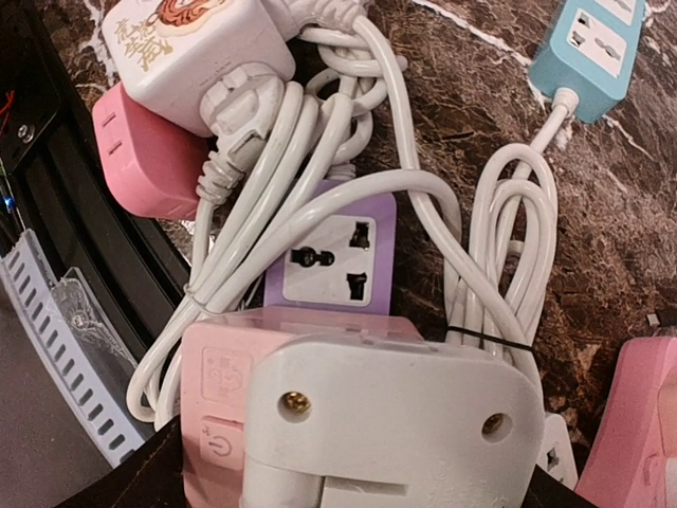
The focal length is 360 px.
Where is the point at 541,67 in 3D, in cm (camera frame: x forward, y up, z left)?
(14.8, 9.7, -10.9)

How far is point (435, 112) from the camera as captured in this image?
16.7 centimetres

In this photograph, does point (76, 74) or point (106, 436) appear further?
point (76, 74)

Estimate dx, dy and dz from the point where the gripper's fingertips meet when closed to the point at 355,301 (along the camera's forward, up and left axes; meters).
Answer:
(0.038, 0.035, -0.009)

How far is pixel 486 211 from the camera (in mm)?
130

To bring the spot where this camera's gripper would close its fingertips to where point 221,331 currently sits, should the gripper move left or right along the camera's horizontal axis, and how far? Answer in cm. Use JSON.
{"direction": "left", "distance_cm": 2.3}

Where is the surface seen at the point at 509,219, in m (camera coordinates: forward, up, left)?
(0.133, 0.014, -0.072)

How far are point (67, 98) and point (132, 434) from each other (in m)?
0.223

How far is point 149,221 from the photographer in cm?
17.7

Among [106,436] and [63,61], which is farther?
[63,61]

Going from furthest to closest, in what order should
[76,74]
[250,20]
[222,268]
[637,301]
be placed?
[76,74], [637,301], [222,268], [250,20]

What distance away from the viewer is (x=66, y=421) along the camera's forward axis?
0.569ft

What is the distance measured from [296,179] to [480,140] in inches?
3.95

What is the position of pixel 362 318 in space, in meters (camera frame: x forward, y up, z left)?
(0.119, -0.021, -0.011)

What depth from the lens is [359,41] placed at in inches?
5.18

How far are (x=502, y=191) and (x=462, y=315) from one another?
0.171ft

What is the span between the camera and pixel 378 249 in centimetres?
13.2

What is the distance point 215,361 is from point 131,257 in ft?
0.438

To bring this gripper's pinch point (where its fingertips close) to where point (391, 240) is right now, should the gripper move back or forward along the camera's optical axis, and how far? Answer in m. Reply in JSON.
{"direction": "forward", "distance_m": 0.039}

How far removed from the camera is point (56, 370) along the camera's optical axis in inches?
6.93

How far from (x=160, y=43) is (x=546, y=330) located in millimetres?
204

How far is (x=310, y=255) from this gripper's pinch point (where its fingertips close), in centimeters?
6.6

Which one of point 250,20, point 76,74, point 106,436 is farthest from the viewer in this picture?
point 76,74

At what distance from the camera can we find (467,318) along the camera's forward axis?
129 millimetres

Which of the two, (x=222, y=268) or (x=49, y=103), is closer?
(x=222, y=268)

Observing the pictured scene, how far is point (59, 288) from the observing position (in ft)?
0.579

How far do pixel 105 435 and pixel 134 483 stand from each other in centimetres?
16.1
